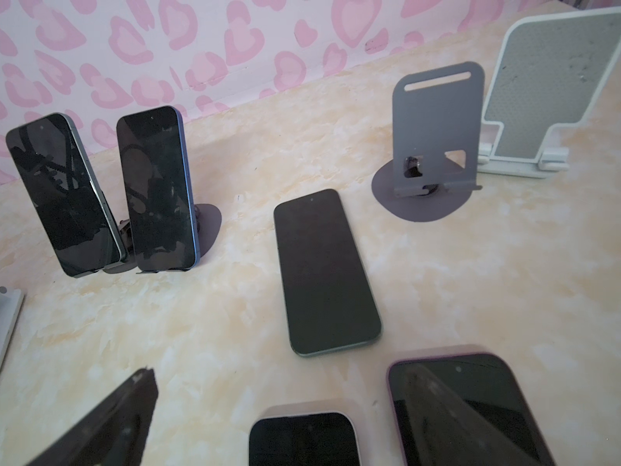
In which direction, right or left, would the blue-edged phone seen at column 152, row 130 travel across the frame if it were taken away from the middle?
Left.
Suppose you stand behind the camera facing the same way. Which shoulder, left or right, is the black stand seen at column 209, row 217 closer to?
Left.
